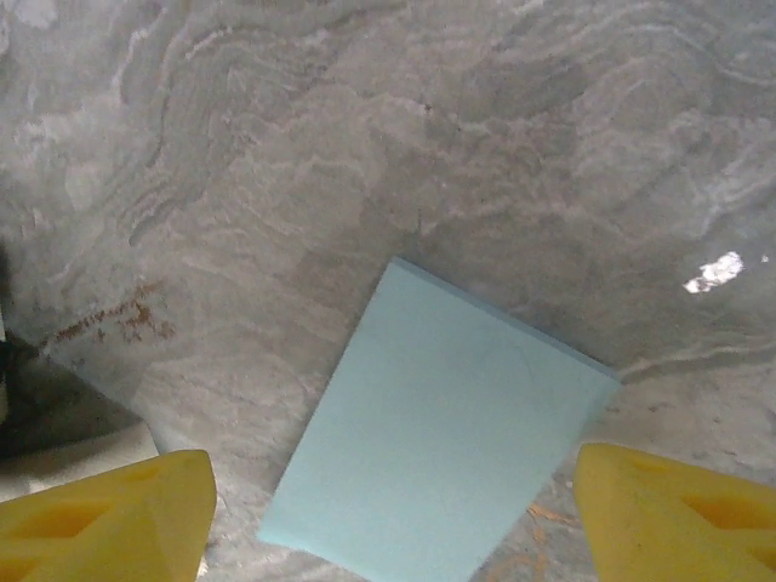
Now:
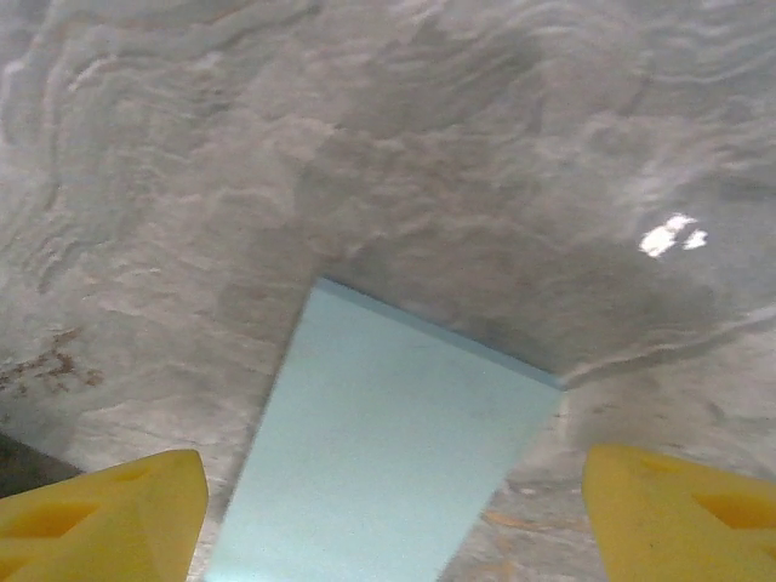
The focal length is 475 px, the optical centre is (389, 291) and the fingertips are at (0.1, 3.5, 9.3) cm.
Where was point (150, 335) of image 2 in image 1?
[225, 293]
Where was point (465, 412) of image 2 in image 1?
[521, 397]
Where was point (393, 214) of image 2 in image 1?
[472, 195]
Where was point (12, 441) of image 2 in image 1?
[83, 384]
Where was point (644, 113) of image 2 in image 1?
[732, 113]
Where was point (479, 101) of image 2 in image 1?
[569, 92]
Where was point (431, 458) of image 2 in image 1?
[482, 441]
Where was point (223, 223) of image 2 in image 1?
[309, 192]
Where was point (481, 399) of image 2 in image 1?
[538, 386]
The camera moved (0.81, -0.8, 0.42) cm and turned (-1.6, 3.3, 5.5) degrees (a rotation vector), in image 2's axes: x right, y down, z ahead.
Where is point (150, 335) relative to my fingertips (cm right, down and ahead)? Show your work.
Same point in image 1: (225, 293)
Lens distortion: small
Corrected for the turn = (225, 293) rotated by (1.6, -3.3, -5.5) degrees = (194, 297)
Disparity in x = 194 - 150 = 44 px
Pixels from centre = 194 - 389 = -195 px
Depth = (focal length · move right - pixels from centre · move ahead) / disparity = (475 · 0.81 - (-195) · 0.42) / 44 = (384.75 - (-81.9)) / 44 = 466.65 / 44 = 10.6 cm
Right of the camera = (x - centre x) · depth / focal length = (150 - 389) · 10.6 / 475 = -5.3 cm
Down from the camera = (y - centre y) · depth / focal length = (335 - 291) · 10.6 / 475 = 1.0 cm
From the fingertips = (right, down, depth) - fingertips = (-5.3, 1.0, 10.6) - (0.1, 3.5, 9.3) = (-5.4, -2.5, 1.3) cm
Between the fingers? no
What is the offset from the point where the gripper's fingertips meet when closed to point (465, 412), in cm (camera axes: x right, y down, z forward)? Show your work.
Same point in image 1: (521, 397)
Lens distortion: small
Corrected for the turn = (521, 397) rotated by (1.6, -3.3, -5.5) degrees = (500, 370)
Disparity in y = 370 - 412 = -42 px
Pixels from centre = 370 - 291 = 79 px
Depth = (focal length · move down - pixels from centre · move ahead) / disparity = (475 · (-0.8) - 79 · 0.42) / (-42) = (-380 - 33.18) / (-42) = -413.18 / (-42) = 9.8 cm
Right of the camera = (x - centre x) · depth / focal length = (465 - 389) · 9.8 / 475 = 1.6 cm
Down from the camera = (y - centre y) · depth / focal length = (412 - 291) · 9.8 / 475 = 2.5 cm
From the fingertips = (right, down, depth) - fingertips = (1.6, 2.5, 9.8) - (0.1, 3.5, 9.3) = (1.5, -1.0, 0.5) cm
Between the fingers? maybe
